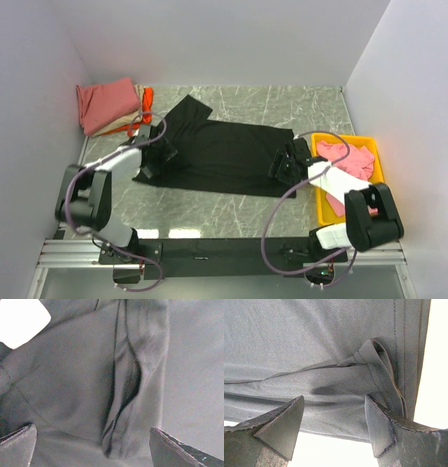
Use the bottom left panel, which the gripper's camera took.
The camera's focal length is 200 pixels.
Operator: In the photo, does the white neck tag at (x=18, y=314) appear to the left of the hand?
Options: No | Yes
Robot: Yes
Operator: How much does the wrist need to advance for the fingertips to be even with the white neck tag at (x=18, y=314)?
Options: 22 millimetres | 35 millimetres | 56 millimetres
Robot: 35 millimetres
